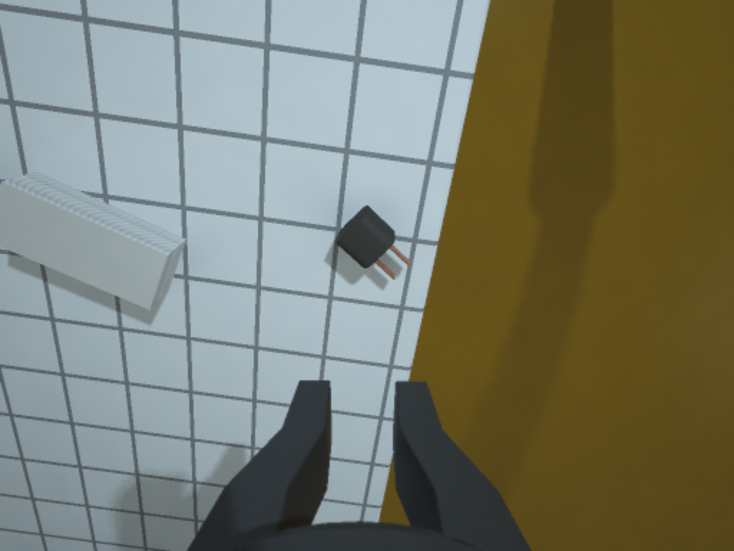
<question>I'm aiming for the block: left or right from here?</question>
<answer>left</answer>
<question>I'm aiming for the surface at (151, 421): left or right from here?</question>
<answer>left</answer>
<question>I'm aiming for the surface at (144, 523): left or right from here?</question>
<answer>left</answer>
